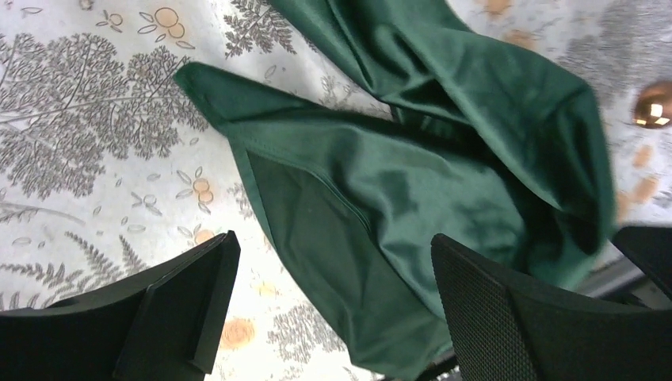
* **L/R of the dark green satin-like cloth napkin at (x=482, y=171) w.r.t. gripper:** Right
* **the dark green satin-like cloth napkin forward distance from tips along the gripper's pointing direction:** 8.1 centimetres
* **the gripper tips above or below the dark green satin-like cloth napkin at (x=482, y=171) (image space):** Below
